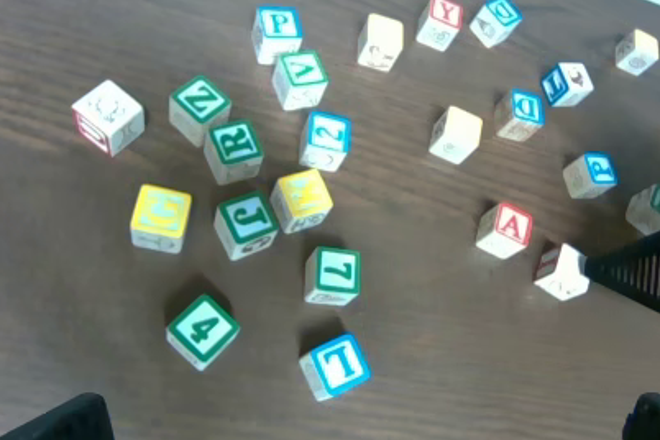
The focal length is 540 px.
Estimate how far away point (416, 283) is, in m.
0.399
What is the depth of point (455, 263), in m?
0.416
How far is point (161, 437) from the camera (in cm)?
30.7
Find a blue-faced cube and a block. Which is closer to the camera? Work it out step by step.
Blue-faced cube: at (325, 132), depth ≈ 38.2 cm
Block: at (107, 112), depth ≈ 33.4 cm
Depths: 33.4 < 38.2
Closer to the camera: block
